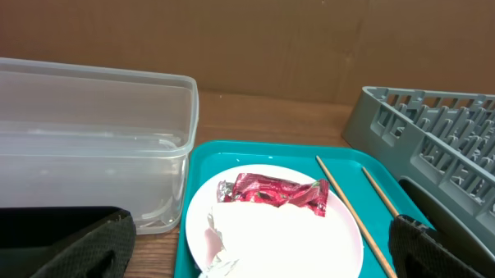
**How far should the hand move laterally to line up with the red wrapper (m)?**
Left 0.008 metres

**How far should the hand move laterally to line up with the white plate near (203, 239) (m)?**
Left 0.059 metres

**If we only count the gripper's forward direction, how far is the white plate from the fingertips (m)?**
0.115 metres

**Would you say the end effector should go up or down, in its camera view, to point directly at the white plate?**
Down

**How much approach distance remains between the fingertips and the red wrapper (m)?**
0.173 metres

